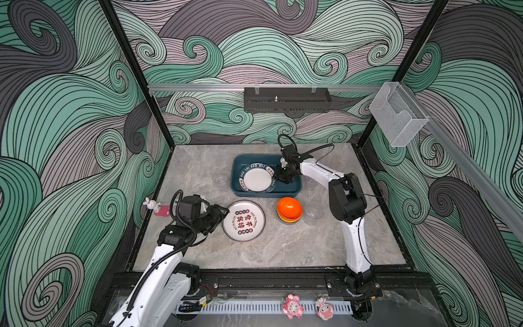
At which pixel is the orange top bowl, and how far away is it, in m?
(289, 208), 0.917 m
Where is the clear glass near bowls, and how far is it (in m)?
(313, 213), 0.939 m
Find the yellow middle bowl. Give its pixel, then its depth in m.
(283, 220), 0.867 m
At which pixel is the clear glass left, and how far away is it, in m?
(218, 176), 1.048 m
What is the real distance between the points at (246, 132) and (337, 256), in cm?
80.6
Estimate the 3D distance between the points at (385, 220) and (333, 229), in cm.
26.2
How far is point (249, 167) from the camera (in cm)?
109.1
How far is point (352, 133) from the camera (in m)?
1.242
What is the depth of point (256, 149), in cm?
123.9
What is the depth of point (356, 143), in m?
1.294
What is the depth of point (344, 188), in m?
0.635
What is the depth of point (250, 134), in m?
1.229
